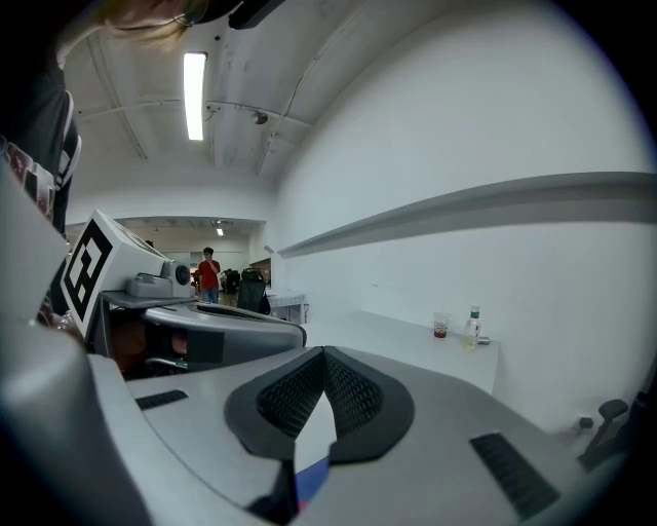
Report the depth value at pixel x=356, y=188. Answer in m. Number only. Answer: 1.15
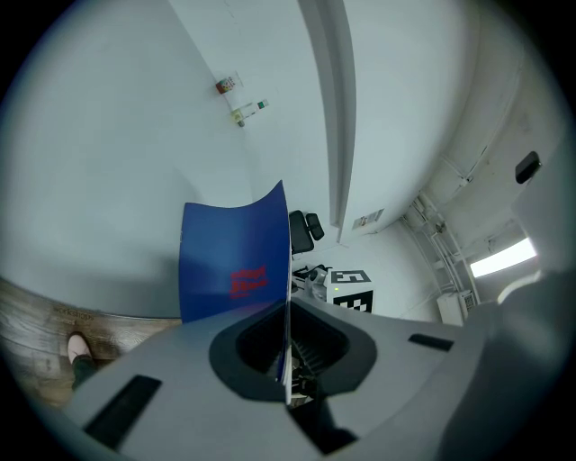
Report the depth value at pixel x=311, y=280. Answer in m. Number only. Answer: 0.20
